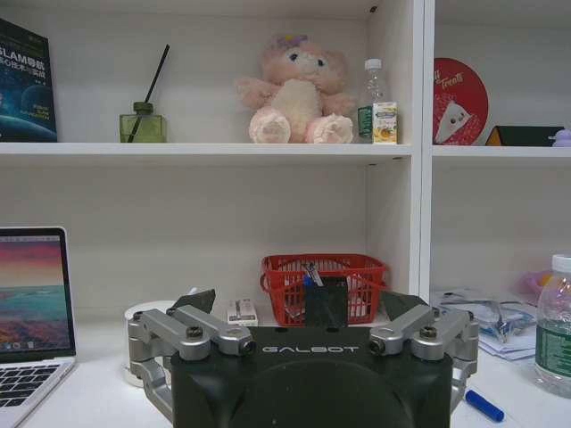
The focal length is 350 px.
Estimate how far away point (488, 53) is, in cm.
84.9
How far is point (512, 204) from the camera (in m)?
0.885
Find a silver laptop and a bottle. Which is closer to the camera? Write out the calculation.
Silver laptop: at (37, 320), depth ≈ 51.7 cm
Bottle: at (554, 307), depth ≈ 44.7 cm
Compare the depths: 44.7 < 51.7
Closer to the camera: bottle
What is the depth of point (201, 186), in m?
0.813
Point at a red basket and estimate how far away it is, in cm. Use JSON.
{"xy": [282, 278], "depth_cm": 66.1}
